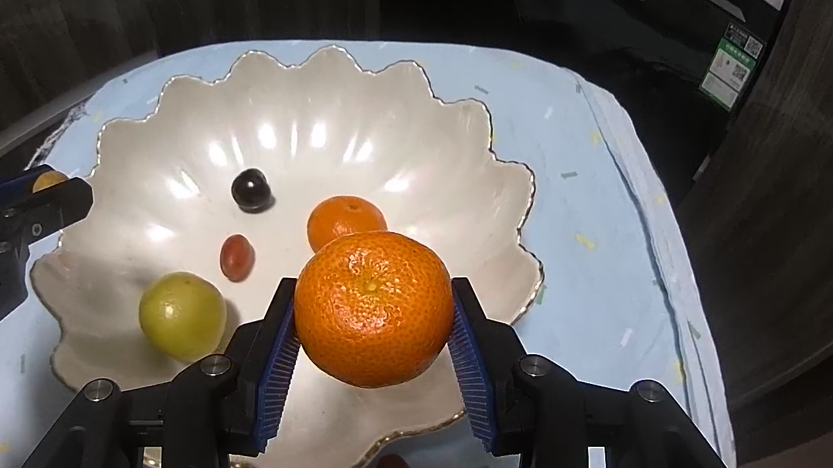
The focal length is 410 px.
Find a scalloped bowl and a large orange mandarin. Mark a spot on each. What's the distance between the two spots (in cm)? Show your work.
Scalloped bowl: at (325, 126), depth: about 29.9 cm
Large orange mandarin: at (373, 296), depth: about 9.3 cm
Offset in the image plane: about 7.5 cm
Depth offset = 29.9 - 9.3 = 20.6 cm
Distance = sqrt(offset in the image plane^2 + depth offset^2) = sqrt(7.5^2 + 20.6^2) = 21.9 cm
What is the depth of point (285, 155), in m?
0.299
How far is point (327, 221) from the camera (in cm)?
22.3
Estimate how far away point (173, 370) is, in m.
0.188
